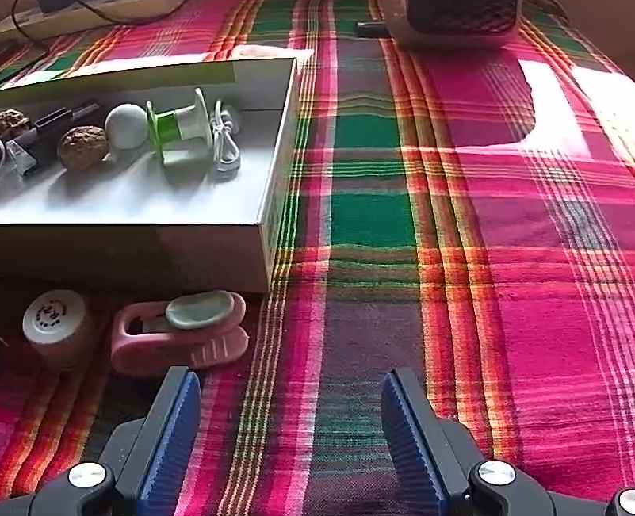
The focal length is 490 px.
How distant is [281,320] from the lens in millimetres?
181

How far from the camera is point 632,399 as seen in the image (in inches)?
5.82

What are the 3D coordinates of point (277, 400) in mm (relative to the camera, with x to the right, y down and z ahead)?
(-13, 48, 158)

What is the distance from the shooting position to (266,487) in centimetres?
13.5

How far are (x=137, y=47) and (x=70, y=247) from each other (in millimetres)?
299

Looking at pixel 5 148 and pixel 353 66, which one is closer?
pixel 5 148

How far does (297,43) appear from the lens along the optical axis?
37.8 cm

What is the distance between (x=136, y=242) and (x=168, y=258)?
0.53 inches

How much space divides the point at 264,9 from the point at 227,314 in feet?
1.341

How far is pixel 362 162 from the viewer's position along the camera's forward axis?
0.822 ft

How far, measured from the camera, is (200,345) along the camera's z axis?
0.524 feet

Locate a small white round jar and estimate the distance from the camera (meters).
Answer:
(54, 322), 0.158 meters

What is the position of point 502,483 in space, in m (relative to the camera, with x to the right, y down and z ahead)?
(0.033, 0.039, 0.075)

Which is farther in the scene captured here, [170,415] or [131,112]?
[131,112]

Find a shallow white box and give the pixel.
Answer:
(278, 170)

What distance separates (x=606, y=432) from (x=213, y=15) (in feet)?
1.589

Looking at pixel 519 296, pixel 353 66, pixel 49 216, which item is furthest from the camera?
pixel 353 66

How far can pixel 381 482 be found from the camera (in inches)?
5.29

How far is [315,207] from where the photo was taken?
0.740 ft
